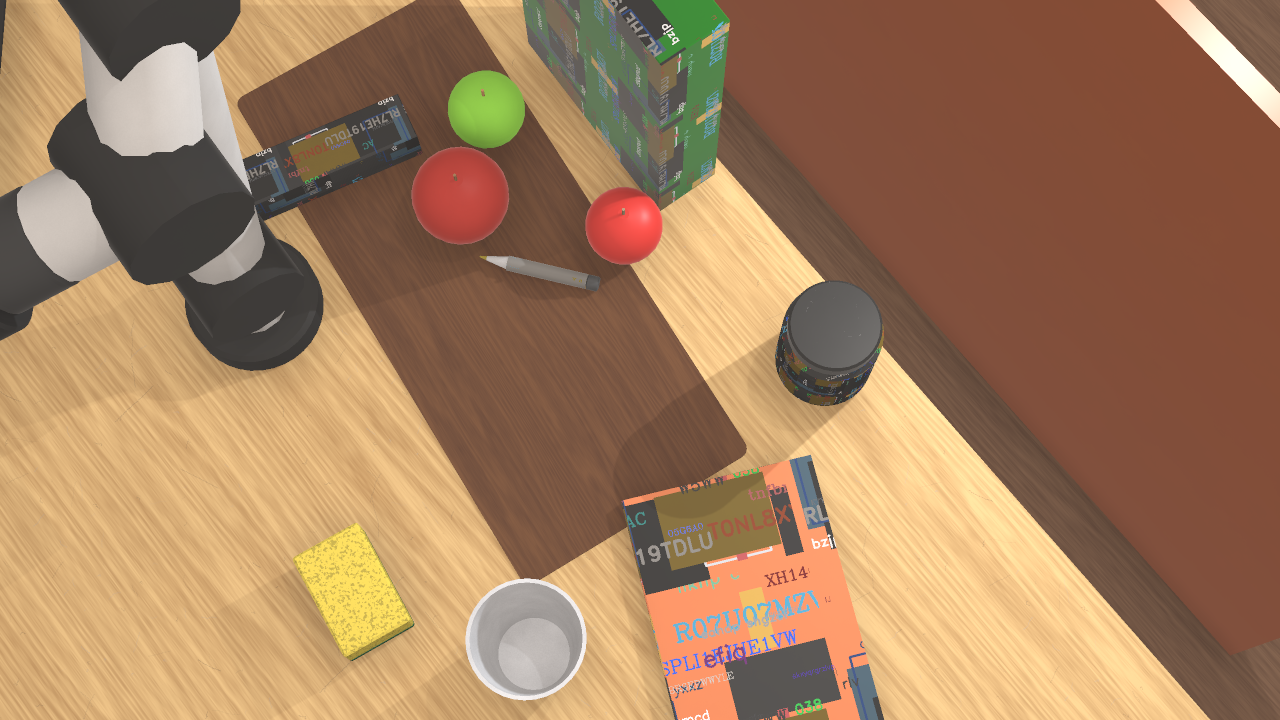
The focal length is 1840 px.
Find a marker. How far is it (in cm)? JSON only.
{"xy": [546, 272], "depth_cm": 151.3}
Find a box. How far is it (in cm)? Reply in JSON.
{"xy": [331, 157], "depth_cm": 151.2}
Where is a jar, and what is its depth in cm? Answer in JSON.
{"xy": [829, 343], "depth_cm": 140.1}
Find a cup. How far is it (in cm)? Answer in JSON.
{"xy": [526, 639], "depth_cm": 144.3}
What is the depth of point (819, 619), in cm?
143.9
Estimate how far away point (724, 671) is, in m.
1.429
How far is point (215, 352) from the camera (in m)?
1.477
